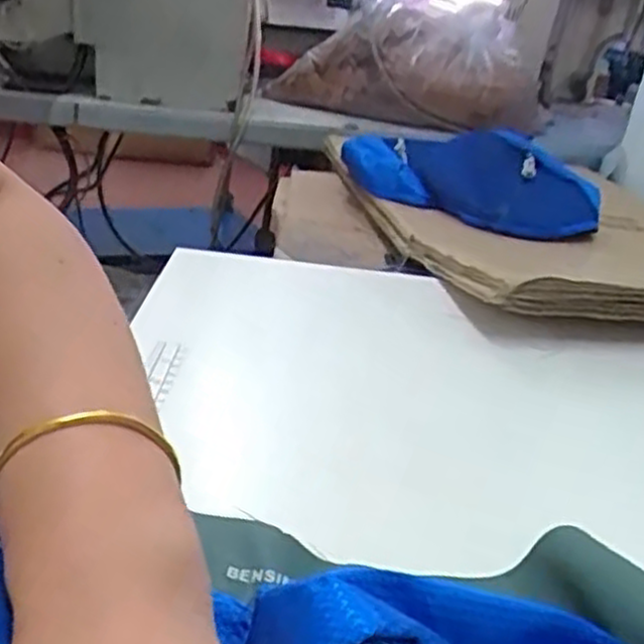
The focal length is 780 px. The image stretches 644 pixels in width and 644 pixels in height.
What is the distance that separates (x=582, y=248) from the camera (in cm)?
81.0

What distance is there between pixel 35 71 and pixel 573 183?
83.7cm

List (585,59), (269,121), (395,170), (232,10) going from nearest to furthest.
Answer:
(395,170) < (232,10) < (269,121) < (585,59)

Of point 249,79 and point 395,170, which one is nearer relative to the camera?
point 395,170

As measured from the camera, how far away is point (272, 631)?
9.01 inches

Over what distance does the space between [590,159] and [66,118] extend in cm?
94.2

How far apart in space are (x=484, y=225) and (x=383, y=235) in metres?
0.102

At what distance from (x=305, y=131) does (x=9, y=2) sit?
1.590 ft

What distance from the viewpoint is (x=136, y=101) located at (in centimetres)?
118.6

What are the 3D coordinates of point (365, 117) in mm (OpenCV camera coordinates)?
(71, -334, 1282)

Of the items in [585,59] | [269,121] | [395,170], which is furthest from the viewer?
[585,59]

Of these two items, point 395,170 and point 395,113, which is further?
point 395,113

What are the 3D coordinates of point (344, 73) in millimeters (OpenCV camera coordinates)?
(34, -386, 1216)

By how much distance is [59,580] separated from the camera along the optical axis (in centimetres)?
20.4

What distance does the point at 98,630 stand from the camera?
0.628 feet

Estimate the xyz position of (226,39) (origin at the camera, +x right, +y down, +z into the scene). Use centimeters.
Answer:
(-14.7, -43.3, 119.9)

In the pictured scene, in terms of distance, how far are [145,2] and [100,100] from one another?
20.6cm

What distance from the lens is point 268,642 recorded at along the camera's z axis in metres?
0.229

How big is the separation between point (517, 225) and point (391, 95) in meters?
0.486

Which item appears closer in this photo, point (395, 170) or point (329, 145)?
point (395, 170)

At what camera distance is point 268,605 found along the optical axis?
23.2 cm

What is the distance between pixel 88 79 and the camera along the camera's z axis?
46.80 inches

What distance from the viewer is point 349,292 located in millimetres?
638
